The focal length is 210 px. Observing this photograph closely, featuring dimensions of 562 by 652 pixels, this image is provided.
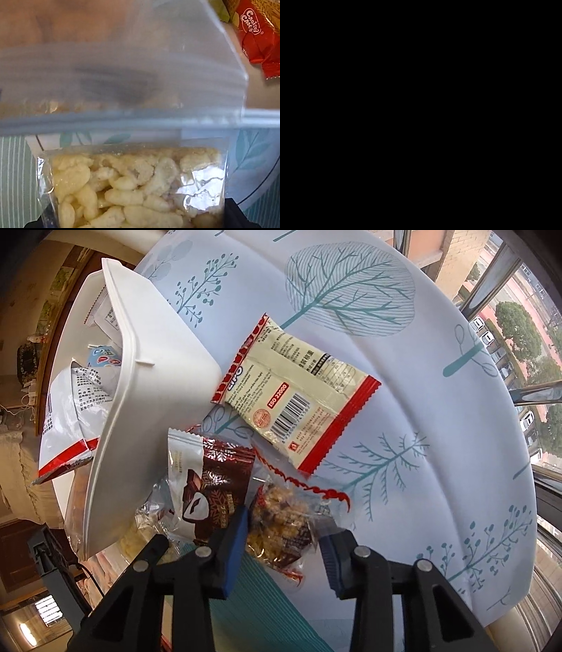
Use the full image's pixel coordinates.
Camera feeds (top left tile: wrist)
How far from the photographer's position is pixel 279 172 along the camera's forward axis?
121mm

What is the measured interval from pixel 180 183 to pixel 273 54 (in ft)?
0.31

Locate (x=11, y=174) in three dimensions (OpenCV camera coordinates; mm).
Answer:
(-73, 32, 103)

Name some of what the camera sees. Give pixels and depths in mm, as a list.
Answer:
- puffed-snack bag (133, 207): 82 mm

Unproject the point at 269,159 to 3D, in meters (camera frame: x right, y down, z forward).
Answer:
(0.085, 0.028, 0.121)

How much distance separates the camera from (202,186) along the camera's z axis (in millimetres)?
90

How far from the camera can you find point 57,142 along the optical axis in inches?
4.25

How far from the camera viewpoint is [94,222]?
79 millimetres

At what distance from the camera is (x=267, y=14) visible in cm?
10.0

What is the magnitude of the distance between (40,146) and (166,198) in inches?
2.83

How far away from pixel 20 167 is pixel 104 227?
61 mm

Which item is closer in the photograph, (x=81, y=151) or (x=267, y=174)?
(x=81, y=151)

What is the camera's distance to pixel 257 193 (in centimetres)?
11.6

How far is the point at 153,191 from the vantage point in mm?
85

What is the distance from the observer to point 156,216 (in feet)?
0.27

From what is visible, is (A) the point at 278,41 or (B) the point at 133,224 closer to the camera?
(B) the point at 133,224
